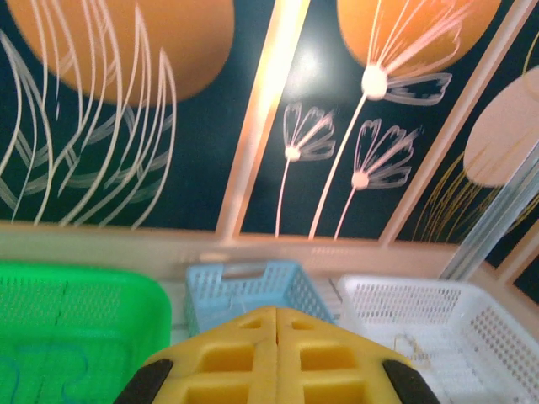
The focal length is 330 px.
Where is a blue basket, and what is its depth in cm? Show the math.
Location: (223, 292)
Endpoints: (185, 301), (315, 289)
Size in the image = sqrt((315 - 185)^2 + (301 - 289)^2) = 131 px
Real size: about 21.4 cm
Distance from the camera = focal length * real size / size in the image = 330 * 21.4 / 131 = 53.9 cm
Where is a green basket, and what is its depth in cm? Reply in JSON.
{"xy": [81, 327], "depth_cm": 45.7}
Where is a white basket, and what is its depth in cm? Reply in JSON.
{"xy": [476, 357], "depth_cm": 63.4}
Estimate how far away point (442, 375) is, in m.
0.584
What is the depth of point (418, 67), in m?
0.500
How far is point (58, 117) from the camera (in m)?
0.401
